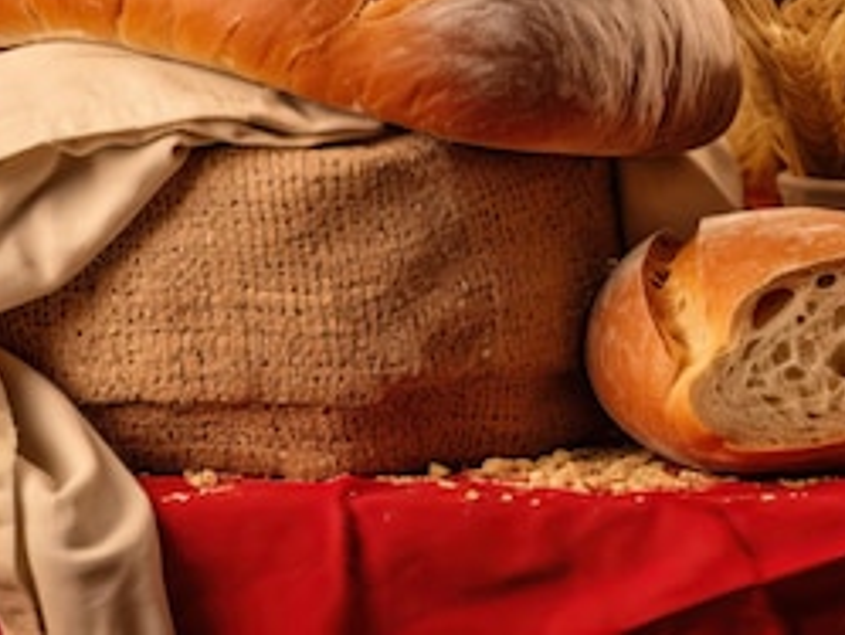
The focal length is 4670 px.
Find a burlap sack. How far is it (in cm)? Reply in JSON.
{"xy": [341, 314], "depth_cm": 162.3}
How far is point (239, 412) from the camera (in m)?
1.636
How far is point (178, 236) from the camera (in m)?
1.631
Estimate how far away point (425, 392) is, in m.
1.640
